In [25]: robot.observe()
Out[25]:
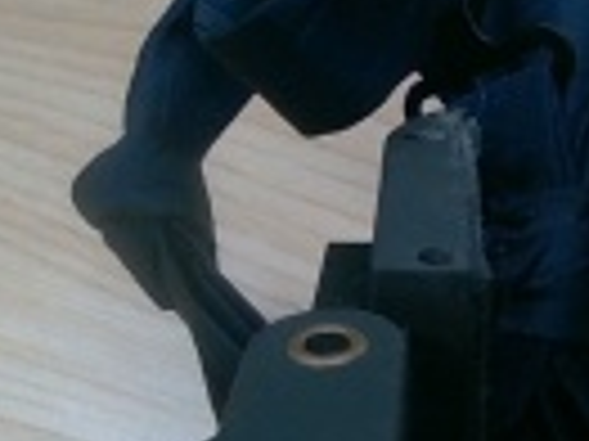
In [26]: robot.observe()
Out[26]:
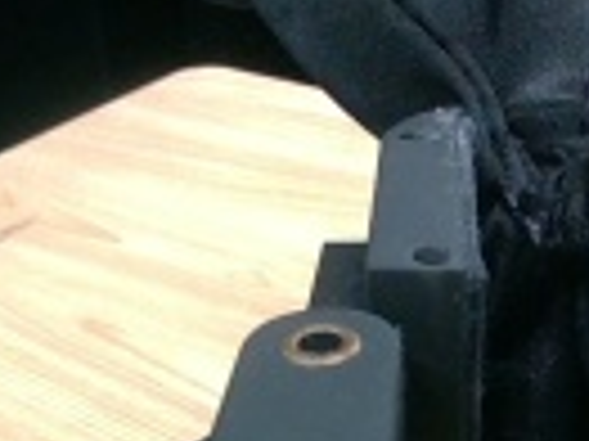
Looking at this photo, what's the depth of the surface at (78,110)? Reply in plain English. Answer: Close to 57.4 in.
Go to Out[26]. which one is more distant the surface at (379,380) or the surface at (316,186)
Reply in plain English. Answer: The surface at (316,186) lies farther out.
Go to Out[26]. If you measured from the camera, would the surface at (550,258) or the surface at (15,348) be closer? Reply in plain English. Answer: That would be the surface at (550,258).
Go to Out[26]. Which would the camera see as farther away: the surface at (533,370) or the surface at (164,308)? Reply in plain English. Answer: The surface at (164,308) is further.
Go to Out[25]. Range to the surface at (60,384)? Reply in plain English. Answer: 8.0 in.
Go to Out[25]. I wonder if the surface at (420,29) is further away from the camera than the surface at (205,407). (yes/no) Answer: No.
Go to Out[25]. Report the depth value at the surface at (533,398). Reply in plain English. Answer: Its depth is about 3.7 in.
